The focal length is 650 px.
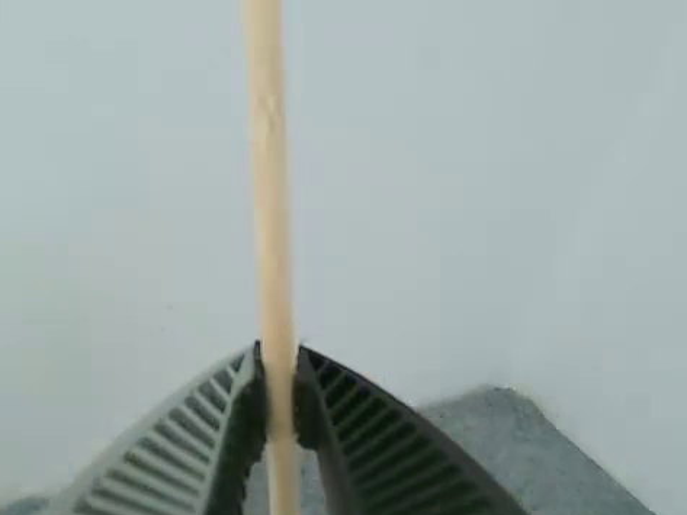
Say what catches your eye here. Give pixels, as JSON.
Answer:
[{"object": "wooden chopstick", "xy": [266, 196]}]

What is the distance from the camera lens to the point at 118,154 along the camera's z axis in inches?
13.42

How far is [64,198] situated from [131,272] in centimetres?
6.4

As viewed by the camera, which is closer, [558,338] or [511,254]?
[511,254]

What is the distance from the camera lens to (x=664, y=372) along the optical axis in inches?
23.71

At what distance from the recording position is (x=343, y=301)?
510mm

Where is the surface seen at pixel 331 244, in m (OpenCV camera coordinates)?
(-0.008, -0.009, 0.471)

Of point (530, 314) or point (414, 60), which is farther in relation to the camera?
point (530, 314)

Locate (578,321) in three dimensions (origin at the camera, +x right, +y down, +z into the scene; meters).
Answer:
(0.235, 0.064, 0.666)

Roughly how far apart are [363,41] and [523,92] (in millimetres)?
169

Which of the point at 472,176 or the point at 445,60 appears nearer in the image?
the point at 445,60

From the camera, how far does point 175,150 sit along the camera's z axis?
35.9 centimetres

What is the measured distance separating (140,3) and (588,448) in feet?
1.917

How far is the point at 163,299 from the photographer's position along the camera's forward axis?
0.405 m

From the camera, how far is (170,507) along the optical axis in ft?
0.283

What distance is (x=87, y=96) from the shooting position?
1.040 feet

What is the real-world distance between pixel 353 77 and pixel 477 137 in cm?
14.0

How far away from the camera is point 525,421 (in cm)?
68.9
